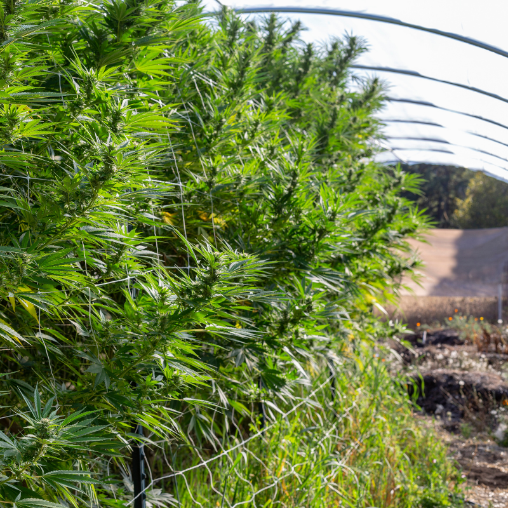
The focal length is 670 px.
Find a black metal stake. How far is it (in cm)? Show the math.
Location: (261, 406)
Endpoints: (260, 376), (263, 428)
Apparent span = √((263 − 260)² + (428 − 376)²) = 52 px
Real span ≈ 36.6 cm
Distance = focal length × real span ÷ apparent span = 670 × 36.6 ÷ 52 = 471.6 cm
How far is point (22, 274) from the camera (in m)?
3.76
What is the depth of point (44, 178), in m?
3.91
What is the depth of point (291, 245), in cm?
432.4
